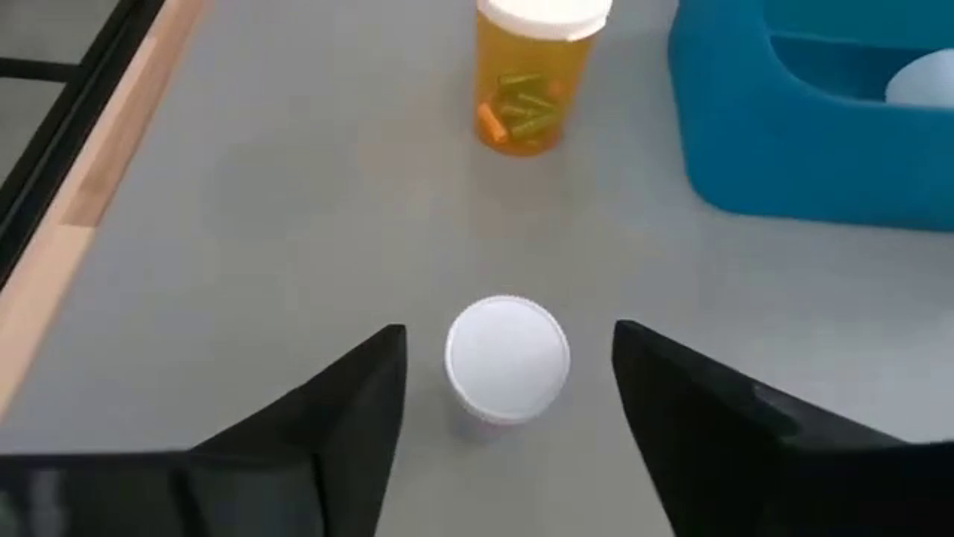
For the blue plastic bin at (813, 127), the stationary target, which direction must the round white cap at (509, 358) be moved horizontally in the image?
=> right
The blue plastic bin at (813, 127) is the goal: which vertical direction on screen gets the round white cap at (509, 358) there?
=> up
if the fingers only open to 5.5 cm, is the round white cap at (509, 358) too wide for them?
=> no
